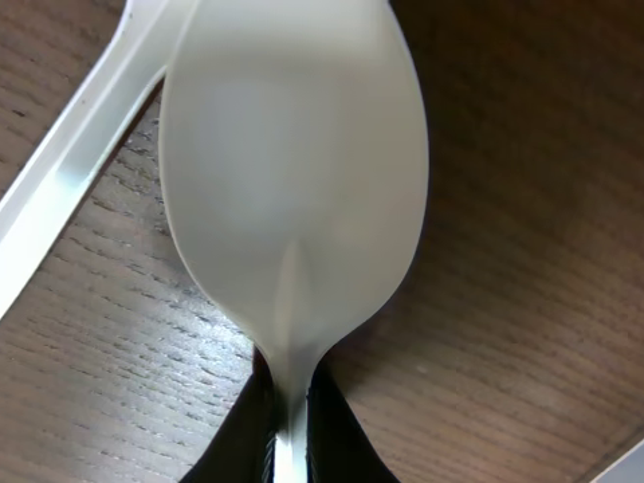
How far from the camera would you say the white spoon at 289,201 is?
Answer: 6.7 centimeters
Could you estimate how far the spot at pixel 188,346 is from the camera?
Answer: 8.8 centimeters
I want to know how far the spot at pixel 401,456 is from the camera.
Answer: 10.6 centimeters
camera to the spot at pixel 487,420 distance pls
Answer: 10.0 centimeters
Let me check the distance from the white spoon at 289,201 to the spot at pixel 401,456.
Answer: 7.4 centimeters
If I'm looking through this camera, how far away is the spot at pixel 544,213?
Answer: 7.5 centimeters
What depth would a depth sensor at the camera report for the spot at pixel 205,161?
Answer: 6.4 centimeters
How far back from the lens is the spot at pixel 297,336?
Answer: 7.7 centimeters
